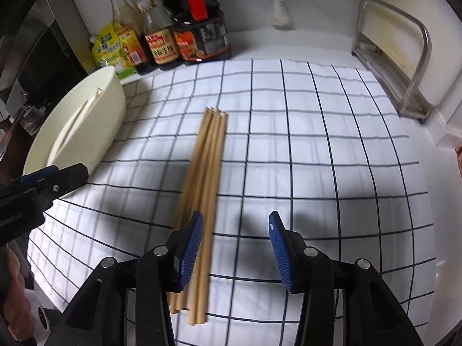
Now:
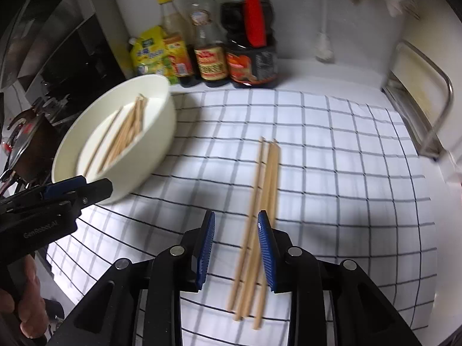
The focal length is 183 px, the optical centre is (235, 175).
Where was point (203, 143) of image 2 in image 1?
[148, 124]
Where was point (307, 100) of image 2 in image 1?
[257, 65]
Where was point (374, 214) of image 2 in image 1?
[343, 183]
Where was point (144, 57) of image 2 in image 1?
[104, 52]
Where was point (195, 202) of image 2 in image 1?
[134, 183]
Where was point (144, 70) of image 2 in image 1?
[105, 64]
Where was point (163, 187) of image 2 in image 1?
[109, 172]
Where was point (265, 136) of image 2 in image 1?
[208, 107]
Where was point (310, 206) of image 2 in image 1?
[254, 176]
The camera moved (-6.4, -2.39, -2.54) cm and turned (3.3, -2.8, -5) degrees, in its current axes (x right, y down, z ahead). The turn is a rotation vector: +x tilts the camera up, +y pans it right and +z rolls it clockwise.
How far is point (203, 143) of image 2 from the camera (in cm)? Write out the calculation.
Match in image 1: (148, 124)
Lens distortion: too large to triangulate
Estimated depth ≈ 28.5 cm
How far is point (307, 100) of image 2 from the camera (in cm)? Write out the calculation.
Match in image 1: (257, 65)
Lens distortion: too large to triangulate
Estimated depth ≈ 28.4 cm
